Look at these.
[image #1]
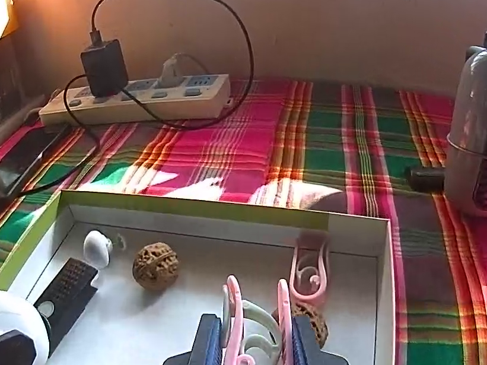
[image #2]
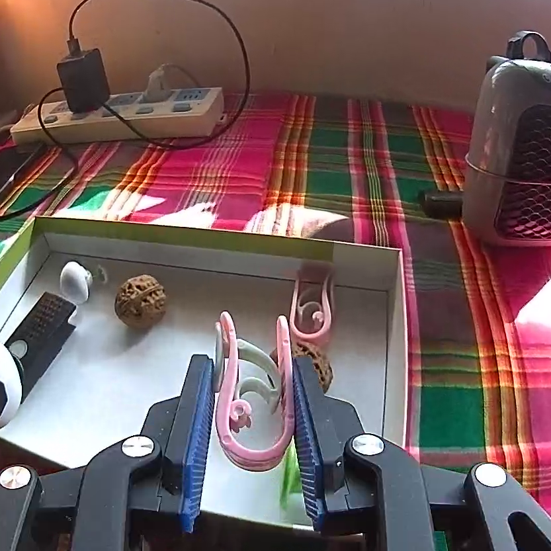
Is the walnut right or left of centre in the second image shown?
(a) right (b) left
b
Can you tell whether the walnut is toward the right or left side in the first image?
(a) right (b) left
b
